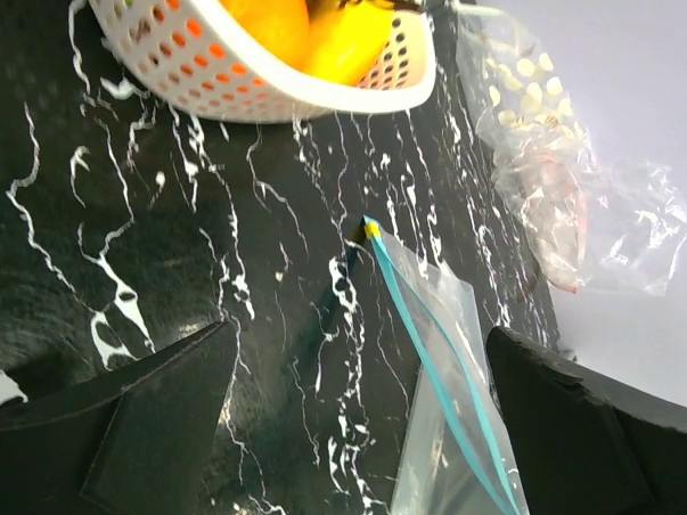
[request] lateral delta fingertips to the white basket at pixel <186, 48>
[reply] Left by 0.077 m.
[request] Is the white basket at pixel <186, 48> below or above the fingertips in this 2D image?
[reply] Above.
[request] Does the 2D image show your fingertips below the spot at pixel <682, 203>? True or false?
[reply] True.
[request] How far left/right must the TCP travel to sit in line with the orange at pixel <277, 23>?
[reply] Left by 0.043 m.
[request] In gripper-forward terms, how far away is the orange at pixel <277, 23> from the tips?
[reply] Around 0.156 m.
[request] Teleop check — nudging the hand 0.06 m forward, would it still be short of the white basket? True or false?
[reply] True.
